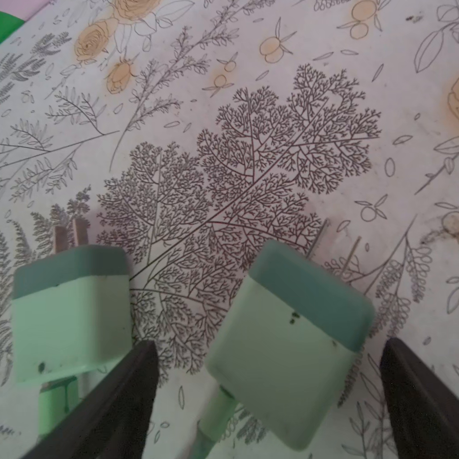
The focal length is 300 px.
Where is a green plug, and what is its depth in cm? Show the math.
Pixel: (287, 344)
Edge pixels: (212, 341), (336, 403)
Size in pixels = sqrt((336 - 212)^2 + (403 - 341)^2) = 139 px
Actual size ≈ 4.3 cm
Distance from the camera = focal length * actual size / size in pixels = 300 * 4.3 / 139 = 9.3 cm
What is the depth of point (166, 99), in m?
0.165
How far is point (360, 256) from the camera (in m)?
0.118
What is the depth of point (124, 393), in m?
0.074
